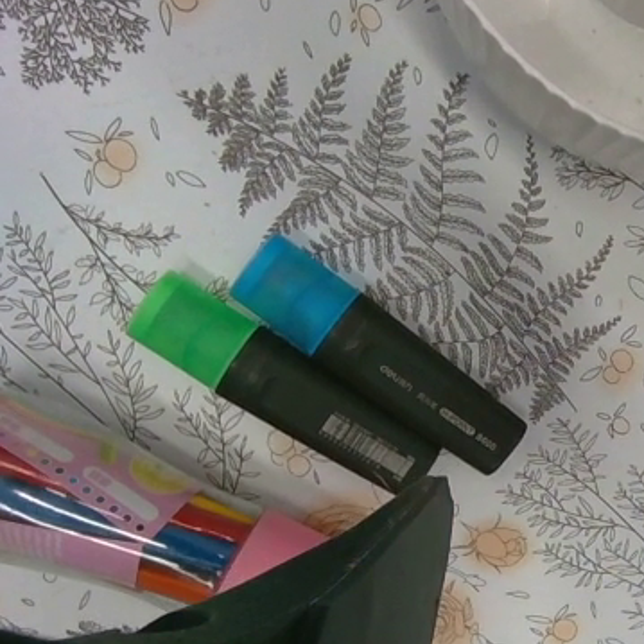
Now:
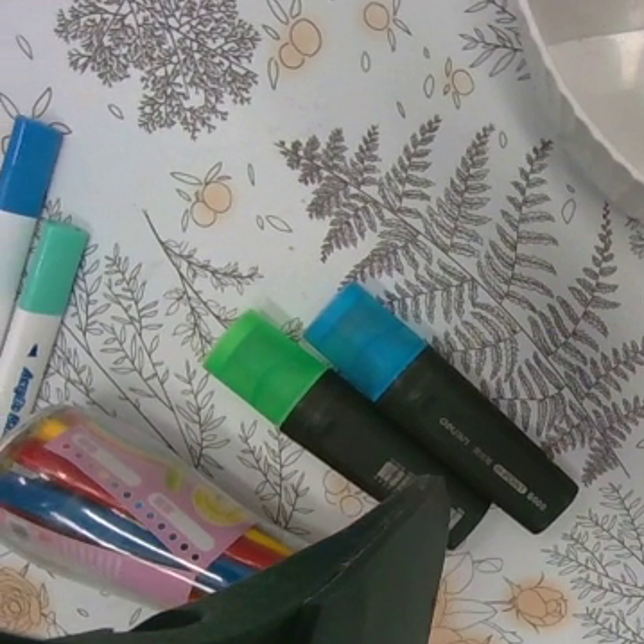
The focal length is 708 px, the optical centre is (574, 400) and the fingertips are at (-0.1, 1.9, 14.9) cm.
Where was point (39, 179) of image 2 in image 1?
out of view
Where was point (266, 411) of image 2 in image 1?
[199, 375]
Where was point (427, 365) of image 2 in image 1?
[362, 313]
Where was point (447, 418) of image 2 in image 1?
[388, 366]
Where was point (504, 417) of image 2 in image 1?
[446, 360]
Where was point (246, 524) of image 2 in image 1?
[190, 491]
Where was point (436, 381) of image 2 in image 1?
[373, 329]
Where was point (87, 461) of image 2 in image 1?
[11, 440]
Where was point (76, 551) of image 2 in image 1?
[11, 534]
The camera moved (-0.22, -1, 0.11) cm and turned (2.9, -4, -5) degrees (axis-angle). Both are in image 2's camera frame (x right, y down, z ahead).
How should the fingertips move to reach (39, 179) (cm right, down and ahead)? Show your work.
Match in image 1: out of view, so can't triangulate
Estimated depth ≈ 22.9 cm
Right of the camera ≈ -17.6 cm
Down from the camera ≈ -7.3 cm
Offset = (right, down, depth) - fingertips = (-17.6, -7.3, 22.9) - (-0.1, 1.9, 14.9) = (-17.5, -9.2, 8.0) cm
Between the fingers? no
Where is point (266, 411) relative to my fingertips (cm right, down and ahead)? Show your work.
Match in image 1: (199, 375)
Lens distortion: small
With the camera's turn undone = (199, 375) rotated by (-2.9, 4, 5) degrees = (263, 382)
Shift in y = 382 - 411 = -29 px
Pixels from centre = 382 - 400 = -18 px
Depth = (focal length · move down - pixels from centre · move ahead) / shift = (708 · (-1) - (-18) · 0.11) / (-29) = (-708 - (-1.98)) / (-29) = -706.02 / (-29) = 24.3 cm
Right of the camera = (x - centre x) · depth / focal length = (266 - 574) · 24.3 / 708 = -10.6 cm
Down from the camera = (y - centre y) · depth / focal length = (411 - 400) · 24.3 / 708 = 0.4 cm
Offset = (right, down, depth) - fingertips = (-10.6, 0.4, 24.3) - (-0.1, 1.9, 14.9) = (-10.5, -1.5, 9.4) cm
Between the fingers? no
